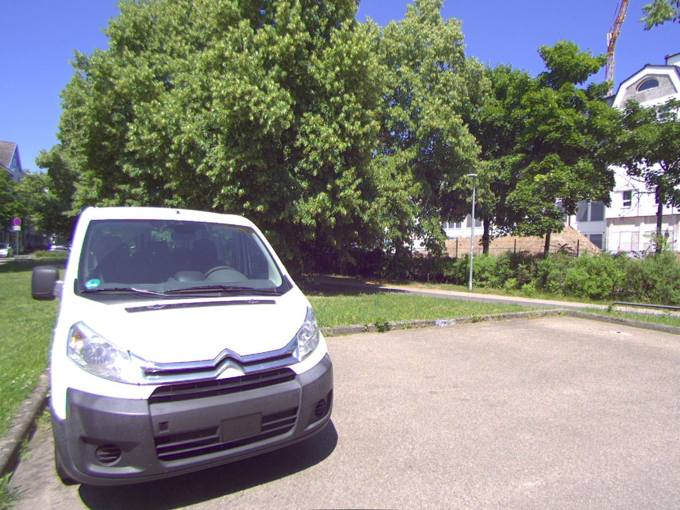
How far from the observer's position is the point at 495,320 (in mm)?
9438

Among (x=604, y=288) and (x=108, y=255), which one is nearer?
(x=108, y=255)

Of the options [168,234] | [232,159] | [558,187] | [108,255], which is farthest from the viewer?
[558,187]

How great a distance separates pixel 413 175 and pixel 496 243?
17.5 m

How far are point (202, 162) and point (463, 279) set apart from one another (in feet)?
39.3

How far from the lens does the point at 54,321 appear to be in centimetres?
279

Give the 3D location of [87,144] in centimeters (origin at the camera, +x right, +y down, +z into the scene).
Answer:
(-1030, -433, 1752)

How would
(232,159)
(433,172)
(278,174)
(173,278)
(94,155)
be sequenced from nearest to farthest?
1. (173,278)
2. (232,159)
3. (278,174)
4. (94,155)
5. (433,172)

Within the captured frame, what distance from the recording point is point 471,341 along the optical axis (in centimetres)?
746

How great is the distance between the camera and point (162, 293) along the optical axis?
4.54 meters

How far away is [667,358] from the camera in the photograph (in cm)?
636

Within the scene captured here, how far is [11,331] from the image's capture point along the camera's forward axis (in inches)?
263

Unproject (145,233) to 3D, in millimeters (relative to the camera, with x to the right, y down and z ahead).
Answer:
(-1734, -185, 3799)

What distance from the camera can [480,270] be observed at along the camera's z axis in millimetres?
18052

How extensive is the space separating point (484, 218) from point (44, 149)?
33.5 meters

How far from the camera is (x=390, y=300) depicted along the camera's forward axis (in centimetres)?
1231

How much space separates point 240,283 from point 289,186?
8241mm

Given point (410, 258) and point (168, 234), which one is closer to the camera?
point (168, 234)

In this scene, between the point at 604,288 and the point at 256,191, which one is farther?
the point at 604,288

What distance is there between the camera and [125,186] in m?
16.9

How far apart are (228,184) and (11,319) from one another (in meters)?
6.38

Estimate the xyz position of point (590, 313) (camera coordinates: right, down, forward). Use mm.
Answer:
(6151, 1370, 10036)

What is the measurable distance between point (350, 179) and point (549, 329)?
6.70m
